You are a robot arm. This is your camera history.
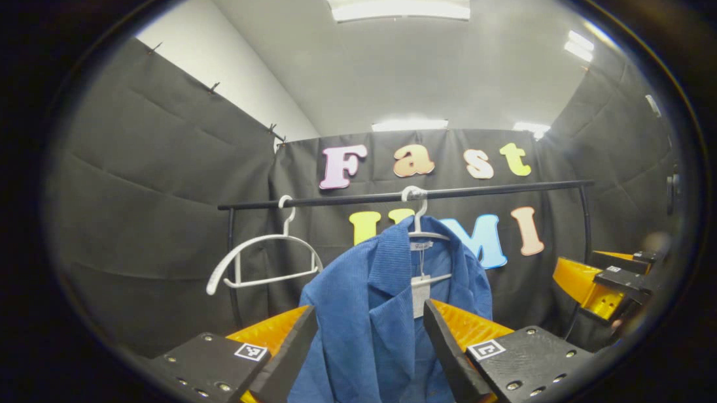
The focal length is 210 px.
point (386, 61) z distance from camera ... 6 feet
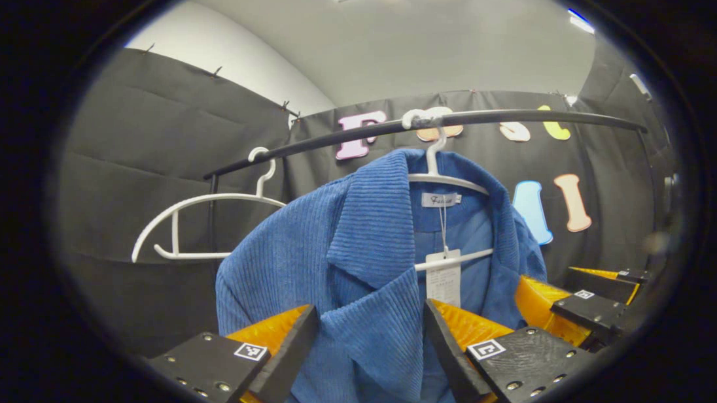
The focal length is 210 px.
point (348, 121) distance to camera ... 4 feet
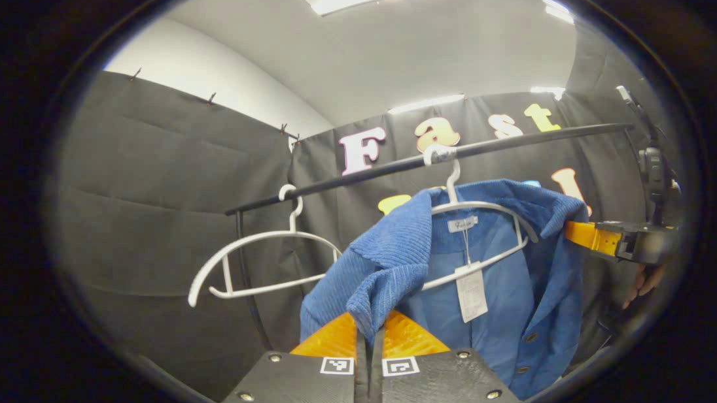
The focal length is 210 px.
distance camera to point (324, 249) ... 3 feet
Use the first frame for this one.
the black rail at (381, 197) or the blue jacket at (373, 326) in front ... the blue jacket
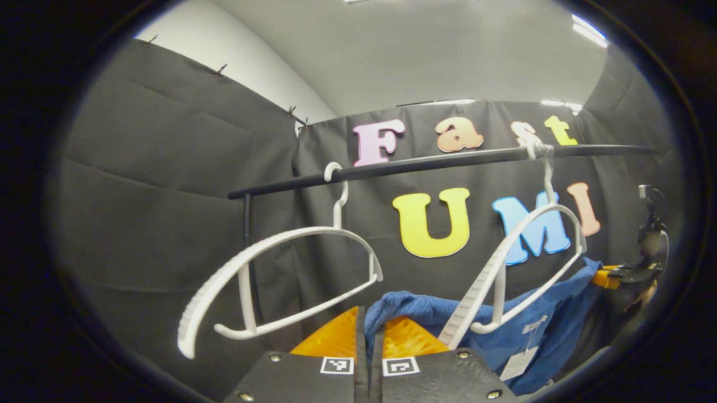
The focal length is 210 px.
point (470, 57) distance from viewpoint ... 5 feet
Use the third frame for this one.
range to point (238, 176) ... 3 feet
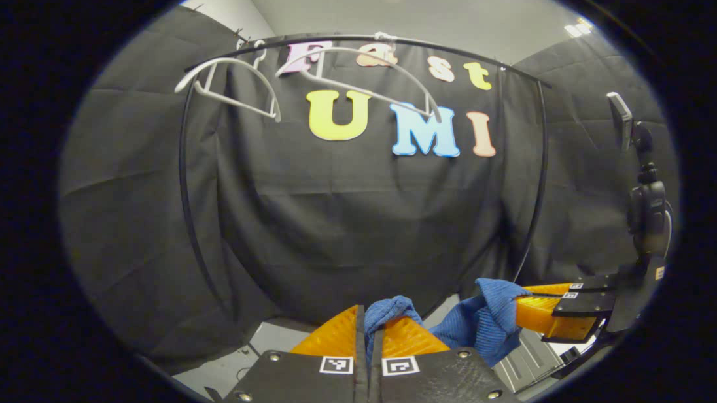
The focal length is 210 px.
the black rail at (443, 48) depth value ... 1 foot
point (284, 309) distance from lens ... 3 feet
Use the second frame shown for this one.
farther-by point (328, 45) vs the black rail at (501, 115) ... 5 feet
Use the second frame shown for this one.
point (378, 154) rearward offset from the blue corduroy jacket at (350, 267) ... 3 feet
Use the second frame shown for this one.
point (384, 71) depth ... 7 feet
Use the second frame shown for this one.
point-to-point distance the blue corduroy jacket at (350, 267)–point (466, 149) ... 3 feet
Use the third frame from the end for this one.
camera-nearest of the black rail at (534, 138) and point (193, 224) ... the black rail at (534, 138)
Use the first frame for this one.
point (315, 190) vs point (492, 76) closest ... point (315, 190)
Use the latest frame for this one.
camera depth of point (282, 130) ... 3 feet
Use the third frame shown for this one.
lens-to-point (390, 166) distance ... 1 foot
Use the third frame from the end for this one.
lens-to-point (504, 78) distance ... 6 feet
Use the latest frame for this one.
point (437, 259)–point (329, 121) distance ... 3 feet
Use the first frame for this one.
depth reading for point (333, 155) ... 4 feet
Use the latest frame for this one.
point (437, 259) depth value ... 3 feet
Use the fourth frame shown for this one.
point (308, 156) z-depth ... 4 feet
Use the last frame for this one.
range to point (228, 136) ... 3 feet
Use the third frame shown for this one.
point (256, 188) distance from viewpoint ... 3 feet
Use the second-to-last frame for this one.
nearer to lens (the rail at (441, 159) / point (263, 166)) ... the rail at (441, 159)
